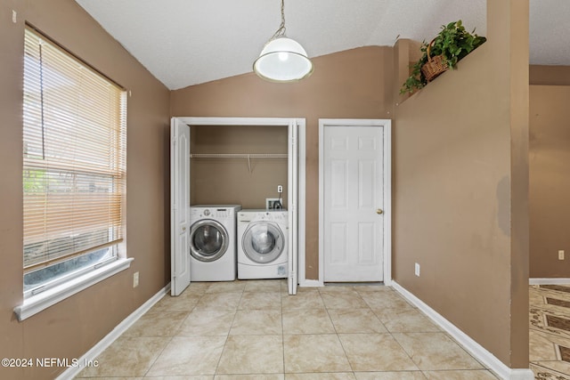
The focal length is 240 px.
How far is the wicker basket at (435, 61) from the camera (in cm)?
207.8
